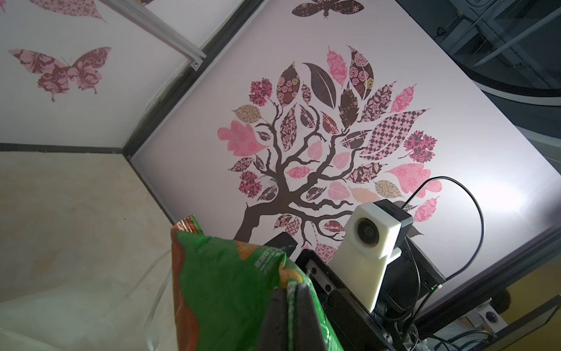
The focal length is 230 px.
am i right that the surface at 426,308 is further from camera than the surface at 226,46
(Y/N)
N

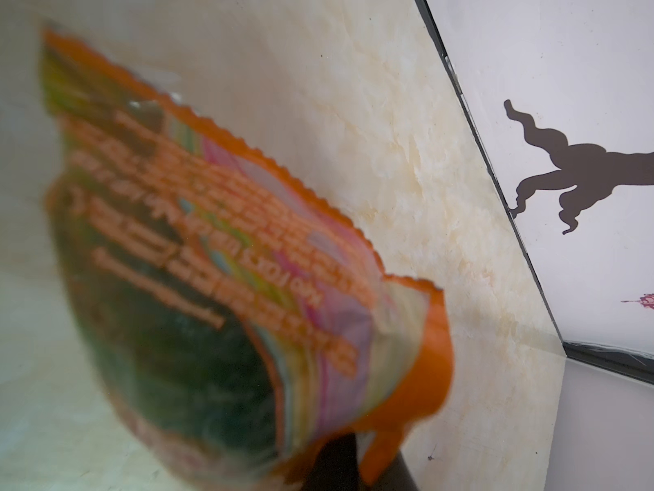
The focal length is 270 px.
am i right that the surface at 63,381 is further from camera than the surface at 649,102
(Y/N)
N

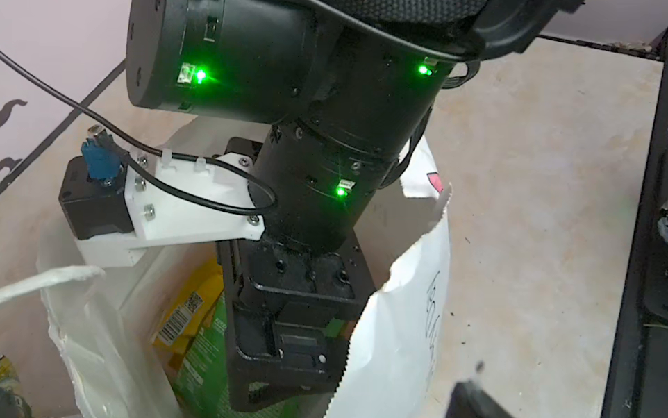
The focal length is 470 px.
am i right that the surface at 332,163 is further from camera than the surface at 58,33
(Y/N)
N

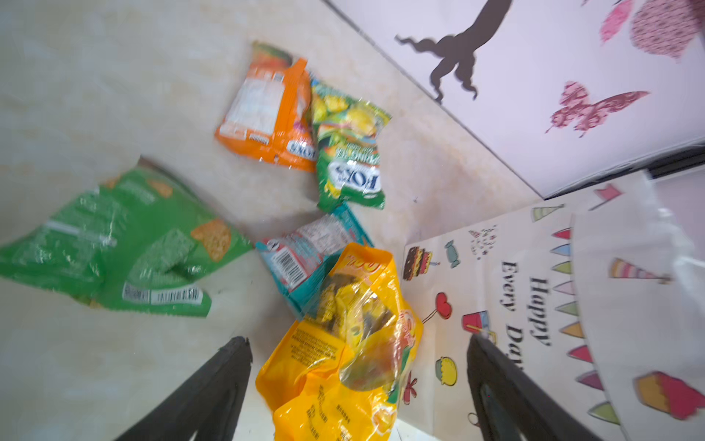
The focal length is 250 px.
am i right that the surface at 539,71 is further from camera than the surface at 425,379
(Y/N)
Y

